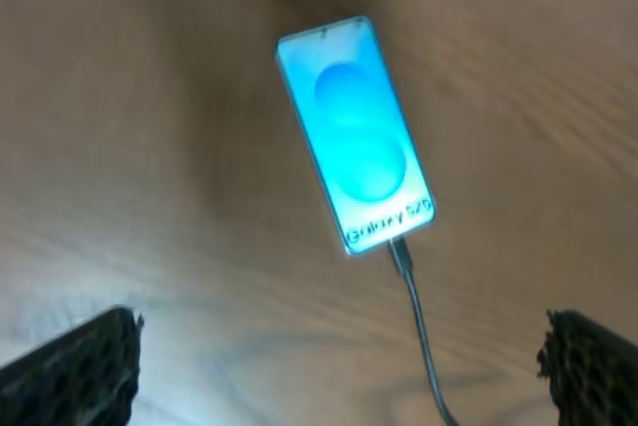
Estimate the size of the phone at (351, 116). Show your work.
True size ≈ 14.3 cm
Opposite edges: (319, 27), (394, 236)
Apparent size = √((394 − 319)² + (236 − 27)²) = 222 px
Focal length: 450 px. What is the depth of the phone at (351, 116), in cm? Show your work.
Distance from the camera = focal length × true size / apparent size = 450 × 14.3 / 222 = 29.0 cm
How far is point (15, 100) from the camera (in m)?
0.240
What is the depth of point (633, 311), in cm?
37.4
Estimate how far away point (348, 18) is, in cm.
30.4
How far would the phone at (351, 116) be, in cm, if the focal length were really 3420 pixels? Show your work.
Distance from the camera = focal length × true size / apparent size = 3420 × 14.3 / 222 = 220.3 cm
